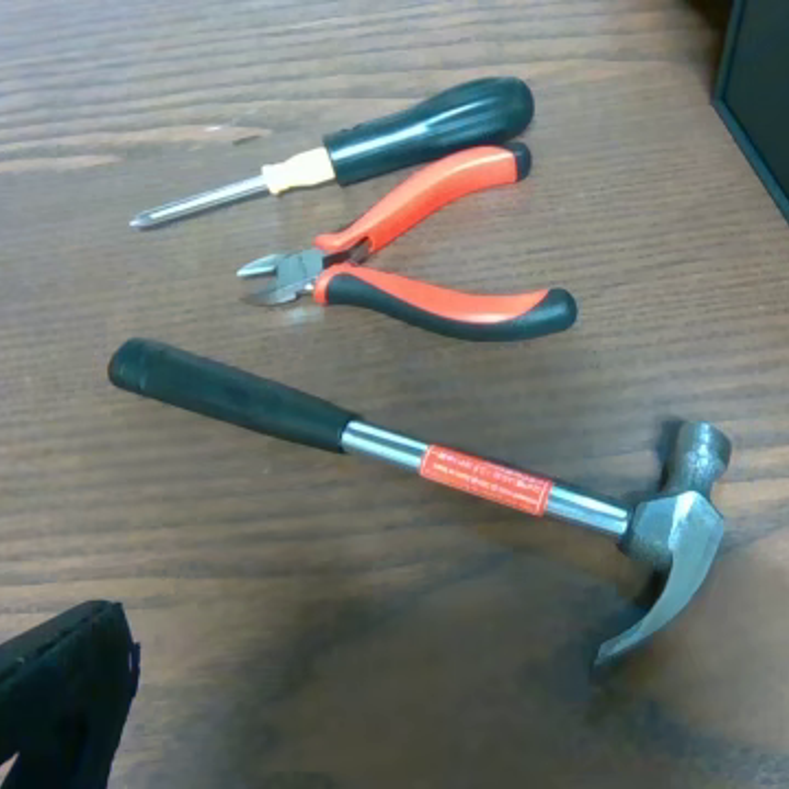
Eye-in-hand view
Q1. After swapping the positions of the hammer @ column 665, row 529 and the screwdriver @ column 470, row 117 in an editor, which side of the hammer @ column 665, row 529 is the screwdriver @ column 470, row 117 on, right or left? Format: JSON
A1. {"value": "right"}

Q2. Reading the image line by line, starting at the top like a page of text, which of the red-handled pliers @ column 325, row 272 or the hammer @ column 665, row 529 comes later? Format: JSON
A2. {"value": "the hammer"}

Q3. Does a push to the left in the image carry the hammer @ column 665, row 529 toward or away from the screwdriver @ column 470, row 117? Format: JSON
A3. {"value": "toward"}

